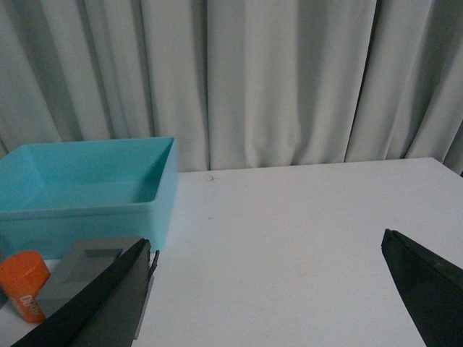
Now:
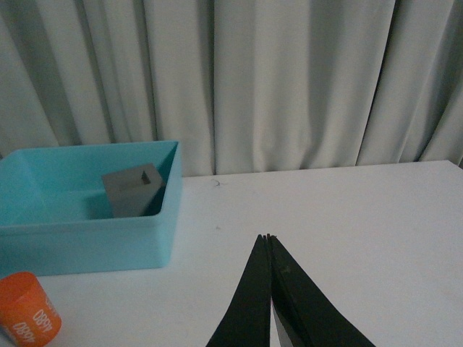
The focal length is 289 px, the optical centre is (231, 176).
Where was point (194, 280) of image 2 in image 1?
[185, 264]
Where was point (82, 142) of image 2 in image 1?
[83, 139]
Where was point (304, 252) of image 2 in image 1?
[290, 240]
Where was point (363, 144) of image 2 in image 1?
[350, 141]
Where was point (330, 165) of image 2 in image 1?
[320, 161]
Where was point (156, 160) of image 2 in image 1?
[153, 155]
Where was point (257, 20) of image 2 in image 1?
[247, 24]
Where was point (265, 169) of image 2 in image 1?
[258, 165]
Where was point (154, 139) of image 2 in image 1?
[151, 136]
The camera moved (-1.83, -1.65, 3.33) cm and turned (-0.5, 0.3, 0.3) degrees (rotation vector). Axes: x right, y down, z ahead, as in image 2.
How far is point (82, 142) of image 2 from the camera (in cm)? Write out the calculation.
In image 1: (83, 139)
Lens distortion: small
Corrected for the turn = (83, 139) rotated by (0.5, -0.3, -0.3) degrees = (81, 137)
Parallax in y = 137 − 142 = -5 px, too small to triangulate
Estimated depth ≈ 56.6 cm
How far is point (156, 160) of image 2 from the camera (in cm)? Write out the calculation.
In image 1: (153, 155)
Lens distortion: small
Corrected for the turn = (153, 155) rotated by (0.5, -0.3, -0.3) degrees = (151, 153)
Parallax in y = 153 − 160 = -7 px, too small to triangulate
Estimated depth ≈ 57.6 cm
